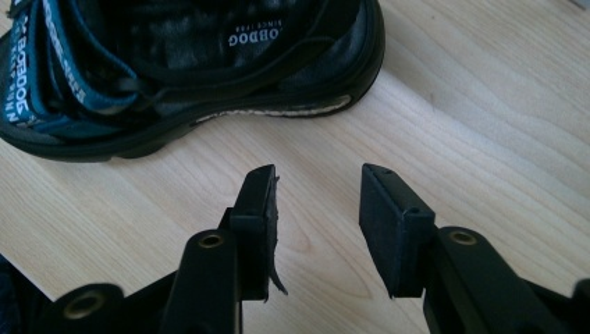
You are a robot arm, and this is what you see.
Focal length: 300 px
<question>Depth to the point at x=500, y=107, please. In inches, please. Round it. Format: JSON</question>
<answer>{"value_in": 6}</answer>
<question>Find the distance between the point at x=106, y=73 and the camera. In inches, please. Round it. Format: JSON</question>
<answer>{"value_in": 3}</answer>
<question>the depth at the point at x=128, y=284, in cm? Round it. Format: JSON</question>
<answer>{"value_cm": 17}</answer>
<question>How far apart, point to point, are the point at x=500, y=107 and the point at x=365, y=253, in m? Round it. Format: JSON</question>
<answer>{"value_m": 0.10}</answer>
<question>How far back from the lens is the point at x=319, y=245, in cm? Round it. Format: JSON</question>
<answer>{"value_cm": 16}</answer>
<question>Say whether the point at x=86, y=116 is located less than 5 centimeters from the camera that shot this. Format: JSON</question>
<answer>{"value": false}</answer>
